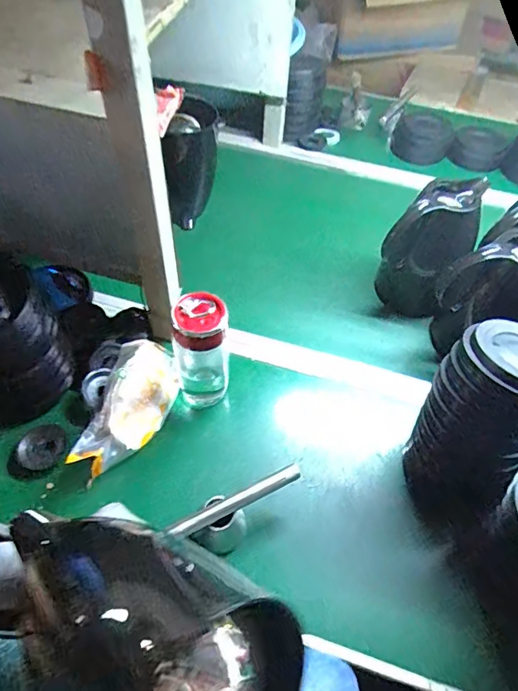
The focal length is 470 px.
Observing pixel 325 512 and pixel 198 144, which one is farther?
pixel 198 144

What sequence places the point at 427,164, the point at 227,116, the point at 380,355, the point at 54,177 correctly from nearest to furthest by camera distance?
1. the point at 54,177
2. the point at 380,355
3. the point at 227,116
4. the point at 427,164

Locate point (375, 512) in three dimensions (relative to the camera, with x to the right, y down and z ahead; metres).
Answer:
(0.146, 0.210, 0.593)

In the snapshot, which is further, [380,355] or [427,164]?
[427,164]

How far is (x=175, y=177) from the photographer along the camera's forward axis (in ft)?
2.835

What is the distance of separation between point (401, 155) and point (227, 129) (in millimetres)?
421

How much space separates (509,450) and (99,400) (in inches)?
19.80

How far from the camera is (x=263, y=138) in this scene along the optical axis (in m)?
1.106

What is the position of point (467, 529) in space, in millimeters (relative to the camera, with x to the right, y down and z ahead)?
(245, 216, 553)

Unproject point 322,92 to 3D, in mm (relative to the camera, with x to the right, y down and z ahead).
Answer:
(153, -613, 1141)

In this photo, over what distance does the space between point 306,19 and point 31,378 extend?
2171mm

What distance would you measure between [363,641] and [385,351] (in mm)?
417

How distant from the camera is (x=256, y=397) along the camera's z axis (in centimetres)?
68.1

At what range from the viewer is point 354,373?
763 mm

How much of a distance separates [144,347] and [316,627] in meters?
0.407

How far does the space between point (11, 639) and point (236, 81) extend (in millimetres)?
1070

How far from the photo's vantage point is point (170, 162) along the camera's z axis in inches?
32.66

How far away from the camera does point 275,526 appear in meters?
0.583

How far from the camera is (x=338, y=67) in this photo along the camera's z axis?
5.766 ft

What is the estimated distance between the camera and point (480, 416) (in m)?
0.527

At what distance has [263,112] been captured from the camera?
104.9 cm

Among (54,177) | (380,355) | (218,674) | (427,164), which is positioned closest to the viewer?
(218,674)

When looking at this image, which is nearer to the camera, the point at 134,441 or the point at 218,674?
the point at 218,674
